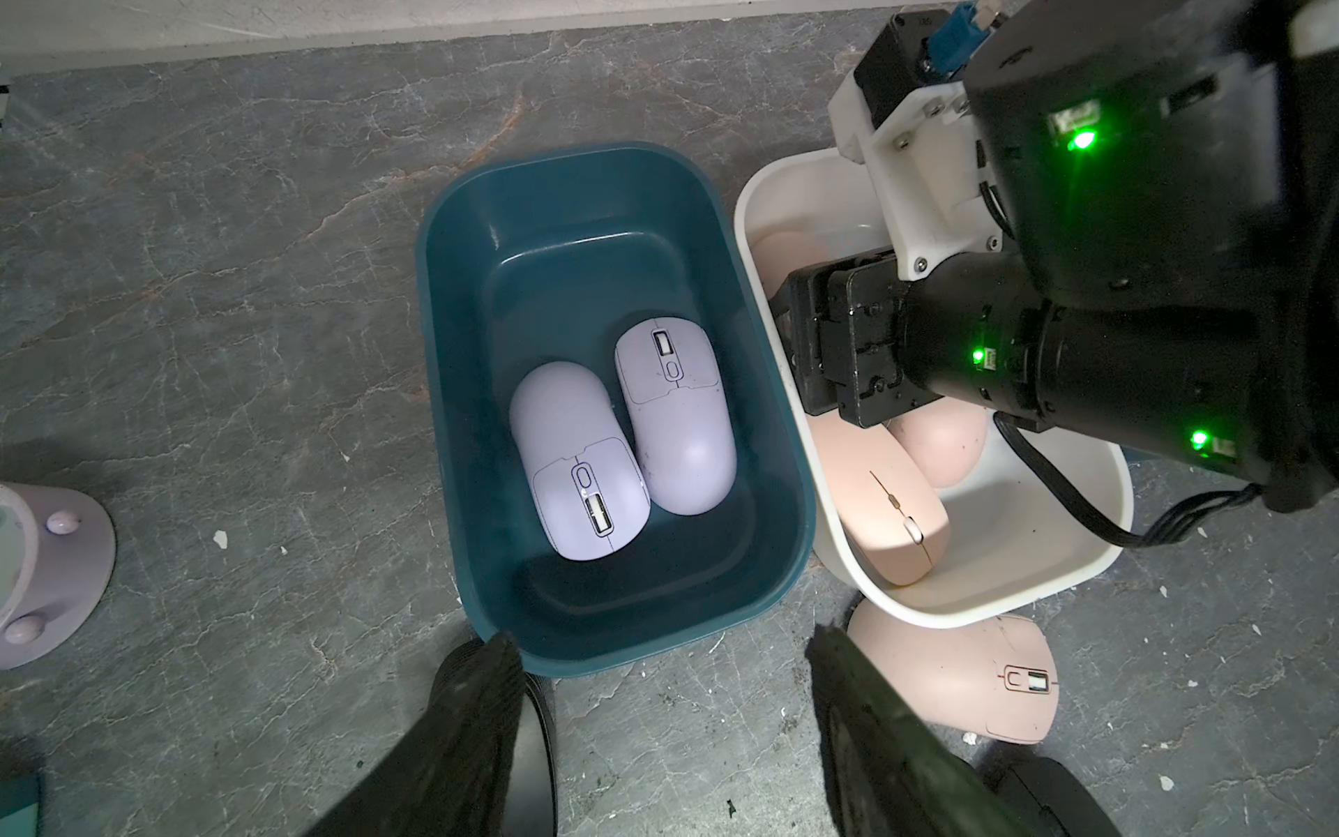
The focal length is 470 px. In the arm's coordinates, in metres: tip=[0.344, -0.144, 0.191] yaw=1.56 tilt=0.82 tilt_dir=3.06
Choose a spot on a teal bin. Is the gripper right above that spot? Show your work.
Teal bin: at (574, 242)
Going straight down, the gripper lands at: (646, 613)
Gap right in the picture ≈ -0.051 m
Gap up in the picture ≈ 0.215 m
Picture right, in the arm's axes = (cos(yaw), sin(yaw)) = (cos(1.56), sin(1.56)) = (0.011, 1.000)
Picture up, in the arm's axes = (-sin(yaw), cos(yaw)) = (-1.000, 0.011)
Move = gap right × picture right + gap up × picture up = -0.051 × (0.011, 1.000) + 0.215 × (-1.000, 0.011) = (-0.216, -0.049) m
Goal = tip + move = (0.344, -0.144) + (-0.216, -0.049) = (0.128, -0.193) m
Distance to move = √((-0.216)² + (-0.049)²) = 0.221 m
Lined up (within 0.02 m)? 0.221 ≥ 0.02, so no
